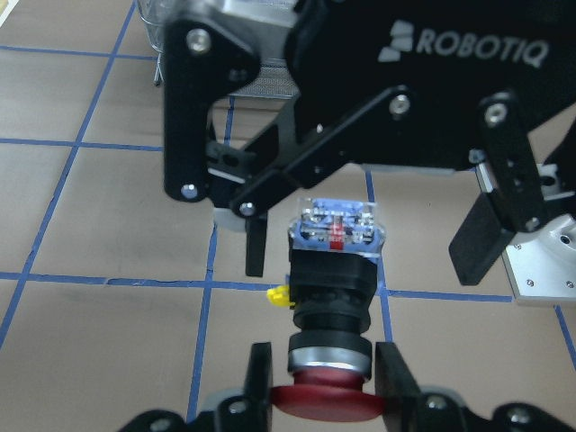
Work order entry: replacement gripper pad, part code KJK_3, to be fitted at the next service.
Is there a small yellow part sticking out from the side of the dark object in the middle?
Yes, a small yellow part sticks out on its left side.
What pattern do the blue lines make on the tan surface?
They form a grid of large rectangles.
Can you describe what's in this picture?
A black robotic gripper hangs over a tan surface marked with blue lines, while a dark object with a clear top and a red base is held by another gripper at the bottom edge.
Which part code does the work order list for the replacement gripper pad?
The work order lists part code KJK_3.
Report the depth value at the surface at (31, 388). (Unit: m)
approximately 0.470 m
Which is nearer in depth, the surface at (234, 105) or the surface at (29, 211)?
the surface at (29, 211)
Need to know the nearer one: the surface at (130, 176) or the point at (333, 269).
the point at (333, 269)
